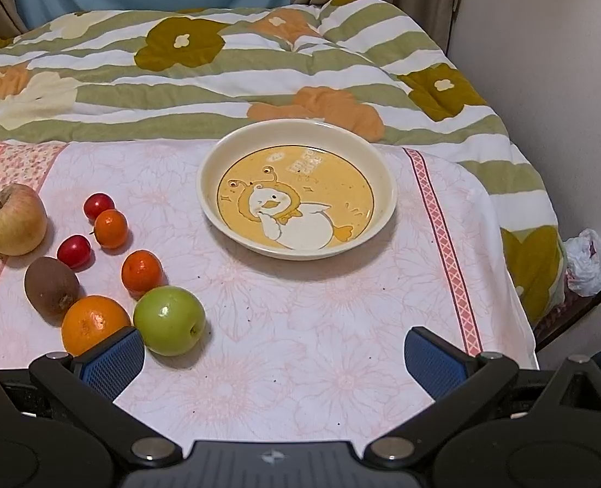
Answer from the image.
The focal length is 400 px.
Does the surface at (82,15) appear deeper in the image than the surface at (384,247)? Return a boolean.

True

Could you estimate how far the surface at (470,417) is from the camera? (Unit: meters)

The surface at (470,417) sits about 0.067 meters away.

Work out how far the surface at (305,370) is from the camera's viewpoint. (Unit: meters)

It's about 0.308 meters away.

So how far away from us is the surface at (243,283) in this picture? (Unit: meters)

Approximately 0.355 meters.

What's the distance to the surface at (266,391) from the camera position? (Unit: meters)

It's roughly 0.295 meters from the lens.

Is it more than 0.16 meters from the camera to the surface at (1,355)? Return a boolean.

True

Measure how far the surface at (243,283) and the surface at (384,247) are from each other. (Unit: meters)

It comes to 0.139 meters.

